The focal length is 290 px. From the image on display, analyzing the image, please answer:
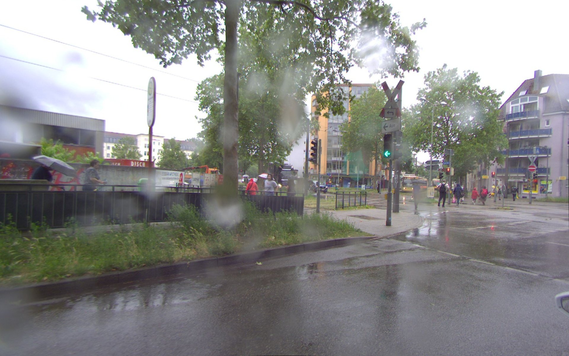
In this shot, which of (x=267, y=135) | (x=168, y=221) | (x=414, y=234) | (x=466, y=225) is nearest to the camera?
(x=168, y=221)

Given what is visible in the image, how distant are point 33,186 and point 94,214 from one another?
3.80ft

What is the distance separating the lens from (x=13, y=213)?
547 cm

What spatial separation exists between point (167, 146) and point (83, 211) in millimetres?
57604

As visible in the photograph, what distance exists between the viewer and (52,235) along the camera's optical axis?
18.4ft

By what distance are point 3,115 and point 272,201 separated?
1800 centimetres

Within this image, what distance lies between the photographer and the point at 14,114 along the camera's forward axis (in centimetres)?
1729

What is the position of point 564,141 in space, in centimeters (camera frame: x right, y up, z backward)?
(3957, 523, -4155)

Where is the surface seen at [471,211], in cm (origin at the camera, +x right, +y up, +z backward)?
(946, -154, -1492)

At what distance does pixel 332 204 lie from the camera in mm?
16997

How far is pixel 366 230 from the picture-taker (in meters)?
8.89

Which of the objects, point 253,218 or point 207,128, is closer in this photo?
point 253,218

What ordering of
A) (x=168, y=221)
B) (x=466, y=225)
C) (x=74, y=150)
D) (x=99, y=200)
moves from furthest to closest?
(x=74, y=150), (x=466, y=225), (x=99, y=200), (x=168, y=221)

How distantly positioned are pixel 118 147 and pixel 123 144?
1.05 m

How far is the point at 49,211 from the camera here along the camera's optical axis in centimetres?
584

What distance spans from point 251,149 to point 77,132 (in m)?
25.2

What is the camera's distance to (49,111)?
18.5 m

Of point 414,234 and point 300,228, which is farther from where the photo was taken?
point 414,234

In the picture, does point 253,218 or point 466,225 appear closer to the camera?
point 253,218

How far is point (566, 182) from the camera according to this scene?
41465 millimetres

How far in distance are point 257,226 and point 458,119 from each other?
3551 cm

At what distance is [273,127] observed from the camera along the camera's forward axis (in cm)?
2995

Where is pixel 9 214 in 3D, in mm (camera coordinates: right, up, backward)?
(-5158, -613, -5423)
